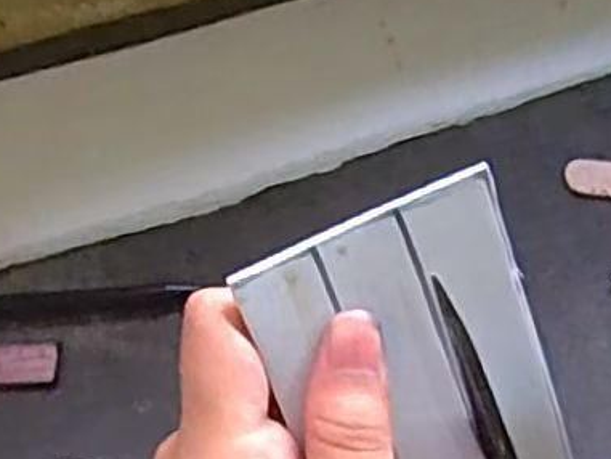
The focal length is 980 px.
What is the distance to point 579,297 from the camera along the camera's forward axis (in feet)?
1.333

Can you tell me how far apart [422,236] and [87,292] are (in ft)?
0.751

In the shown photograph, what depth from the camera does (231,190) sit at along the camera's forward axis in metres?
0.433

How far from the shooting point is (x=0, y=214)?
1.459 ft

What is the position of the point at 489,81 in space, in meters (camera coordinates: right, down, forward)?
(0.083, -0.066, 0.450)

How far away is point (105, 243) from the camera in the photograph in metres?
0.430

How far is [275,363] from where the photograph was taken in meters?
0.215

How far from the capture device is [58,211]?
44.2cm

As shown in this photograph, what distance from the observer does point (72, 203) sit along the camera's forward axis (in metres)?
0.445

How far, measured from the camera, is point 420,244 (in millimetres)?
219

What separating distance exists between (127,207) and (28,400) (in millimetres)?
97

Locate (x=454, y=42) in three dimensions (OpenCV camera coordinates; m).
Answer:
(0.069, -0.085, 0.464)

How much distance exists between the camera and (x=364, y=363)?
21.3cm

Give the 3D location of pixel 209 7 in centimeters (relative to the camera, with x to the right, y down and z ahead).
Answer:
(-4.8, -11.0, 51.0)
